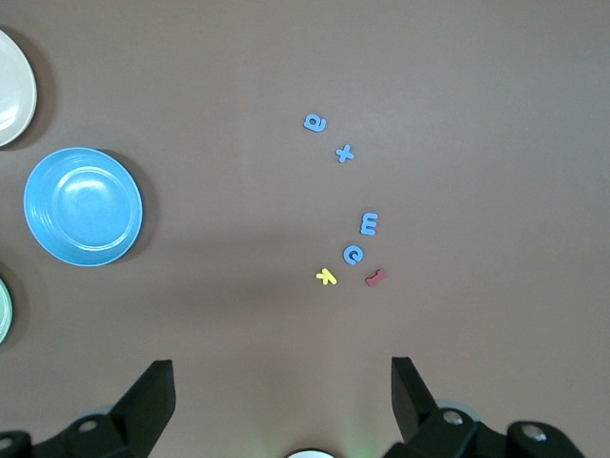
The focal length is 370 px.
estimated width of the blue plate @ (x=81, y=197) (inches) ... 8
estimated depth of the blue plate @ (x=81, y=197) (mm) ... 619
